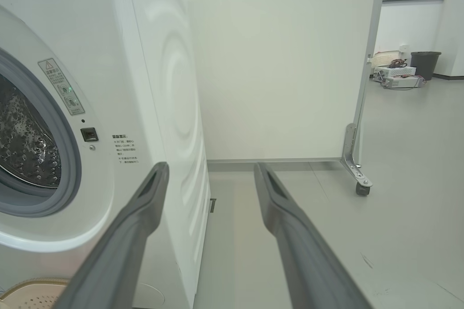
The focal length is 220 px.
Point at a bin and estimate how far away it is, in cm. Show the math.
Position in the image: (425, 62)
Edges: (410, 64), (435, 66)
Size in pixels = √((435 − 410)² + (66 − 64)²) = 25 px
Physical size ≈ 30.0 cm
Depth = focal length × physical size / size in pixels = 220 × 30.0 / 25 = 264.0 cm
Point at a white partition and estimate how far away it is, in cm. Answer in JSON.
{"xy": [274, 69], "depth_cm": 83.6}
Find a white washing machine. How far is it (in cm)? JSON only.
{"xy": [167, 78], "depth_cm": 40.4}
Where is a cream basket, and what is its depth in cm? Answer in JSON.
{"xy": [29, 286], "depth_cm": 49.4}
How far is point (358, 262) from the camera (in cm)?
60.1
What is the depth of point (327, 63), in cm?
80.0
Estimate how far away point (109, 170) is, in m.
0.348
